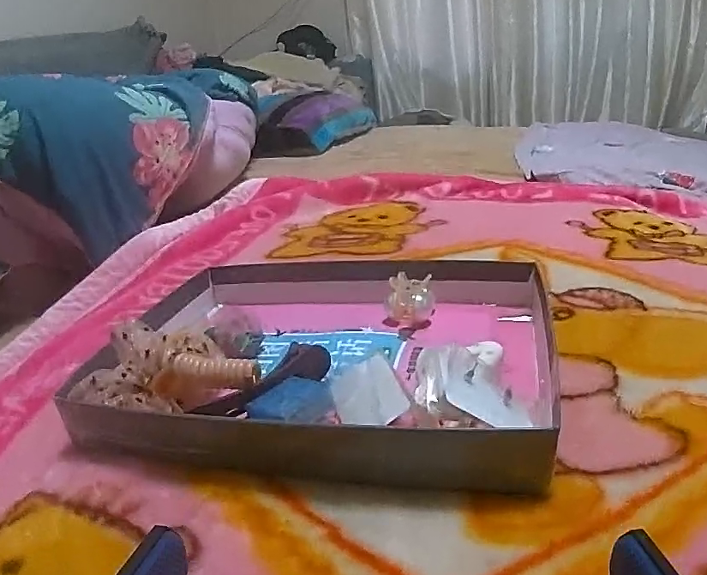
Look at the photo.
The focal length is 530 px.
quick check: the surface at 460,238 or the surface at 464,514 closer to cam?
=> surface at 464,514
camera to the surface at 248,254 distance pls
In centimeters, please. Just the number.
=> 63.7
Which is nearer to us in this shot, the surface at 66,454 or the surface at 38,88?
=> surface at 66,454
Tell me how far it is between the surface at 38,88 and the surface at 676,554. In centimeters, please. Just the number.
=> 77.7
